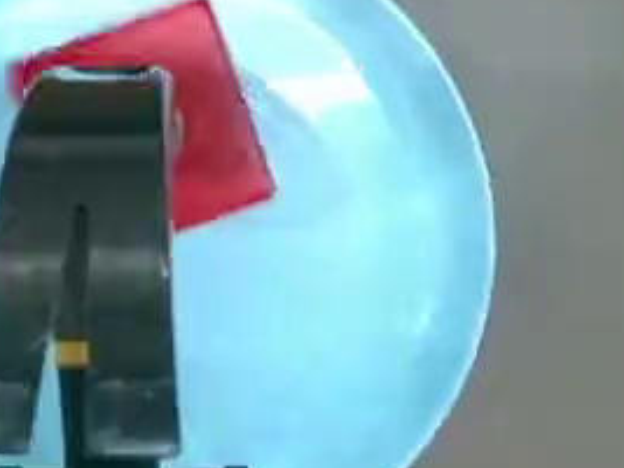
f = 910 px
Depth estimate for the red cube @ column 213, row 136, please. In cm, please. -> I'd say 21.1 cm.
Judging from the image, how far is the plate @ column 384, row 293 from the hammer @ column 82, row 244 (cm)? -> Somewhere around 16.2 cm.
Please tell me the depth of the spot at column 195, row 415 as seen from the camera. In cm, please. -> About 26.5 cm from the camera.
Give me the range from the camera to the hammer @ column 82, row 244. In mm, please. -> It's 112 mm away.
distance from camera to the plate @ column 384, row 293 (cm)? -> Its depth is about 26.6 cm.
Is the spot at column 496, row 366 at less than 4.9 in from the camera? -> no
